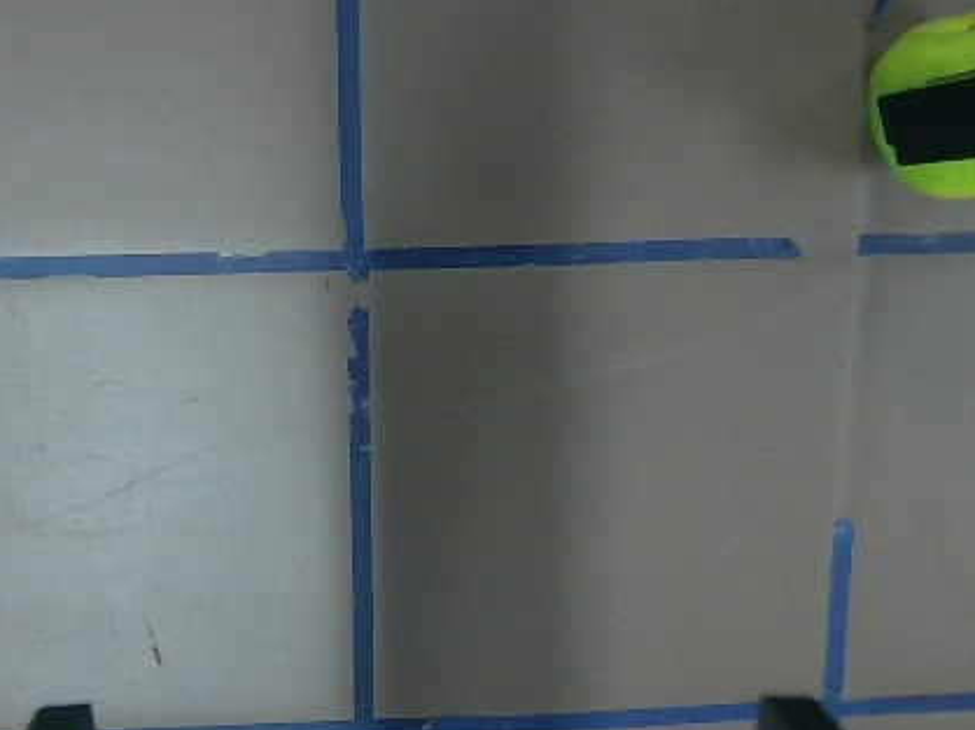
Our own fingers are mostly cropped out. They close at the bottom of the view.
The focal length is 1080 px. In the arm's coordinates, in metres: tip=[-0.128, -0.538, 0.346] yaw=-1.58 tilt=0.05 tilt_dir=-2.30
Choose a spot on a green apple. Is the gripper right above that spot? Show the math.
Green apple: at (952, 45)
Going straight down, the gripper lands at: (335, 346)
Gap right in the picture ≈ 0.252 m
Gap up in the picture ≈ 0.125 m
Picture right, in the arm's axes = (cos(yaw), sin(yaw)) = (cos(-1.58), sin(-1.58)) = (-0.009, -1.000)
Picture up, in the arm's axes = (-sin(yaw), cos(yaw)) = (1.000, -0.009)
Move = gap right × picture right + gap up × picture up = 0.252 × (-0.009, -1.000) + 0.125 × (1.000, -0.009) = (0.123, -0.253) m
Goal = tip + move = (-0.128, -0.538) + (0.123, -0.253) = (-0.005, -0.791) m
Distance to move = √(0.123² + (-0.253)²) = 0.281 m
Lined up (within 0.02 m)? 0.281 ≥ 0.02, so no
